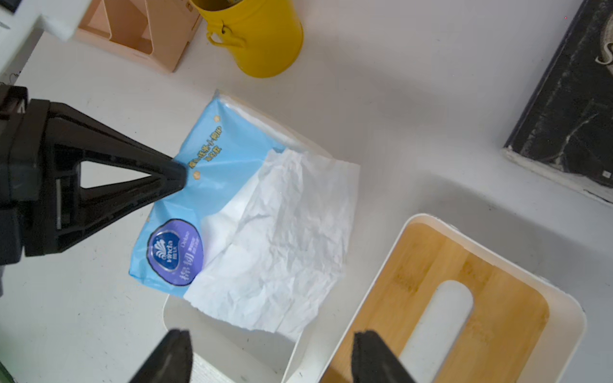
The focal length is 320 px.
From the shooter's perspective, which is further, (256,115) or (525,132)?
(525,132)

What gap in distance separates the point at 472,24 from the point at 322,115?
17.3 cm

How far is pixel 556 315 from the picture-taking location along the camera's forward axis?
11.05 inches

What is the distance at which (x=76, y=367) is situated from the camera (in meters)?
0.36

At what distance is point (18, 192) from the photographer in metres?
0.12

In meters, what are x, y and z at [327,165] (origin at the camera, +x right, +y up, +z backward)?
(0.011, 0.015, -0.192)

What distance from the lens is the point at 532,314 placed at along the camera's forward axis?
0.952 ft

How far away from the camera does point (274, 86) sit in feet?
1.25

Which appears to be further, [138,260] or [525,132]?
[525,132]

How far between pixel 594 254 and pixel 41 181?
0.38 metres

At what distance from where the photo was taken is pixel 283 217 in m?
0.19

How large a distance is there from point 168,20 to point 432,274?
39.2 cm

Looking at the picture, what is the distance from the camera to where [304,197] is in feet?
0.62

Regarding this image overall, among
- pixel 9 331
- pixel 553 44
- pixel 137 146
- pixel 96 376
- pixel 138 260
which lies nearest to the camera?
pixel 137 146

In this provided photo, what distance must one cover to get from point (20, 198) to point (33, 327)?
0.39 metres

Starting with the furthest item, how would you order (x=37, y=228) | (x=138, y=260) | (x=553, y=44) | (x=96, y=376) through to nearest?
1. (x=96, y=376)
2. (x=553, y=44)
3. (x=138, y=260)
4. (x=37, y=228)

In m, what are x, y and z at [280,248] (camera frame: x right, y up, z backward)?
(-0.016, -0.030, -0.190)

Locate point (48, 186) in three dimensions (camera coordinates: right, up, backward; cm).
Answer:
(-12.0, 0.2, -13.7)

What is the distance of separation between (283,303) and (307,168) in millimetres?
78

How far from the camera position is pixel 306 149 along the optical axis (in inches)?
7.46

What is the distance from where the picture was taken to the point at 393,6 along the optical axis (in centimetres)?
36.9

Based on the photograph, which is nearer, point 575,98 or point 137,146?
point 137,146

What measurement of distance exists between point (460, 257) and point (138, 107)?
41.5cm
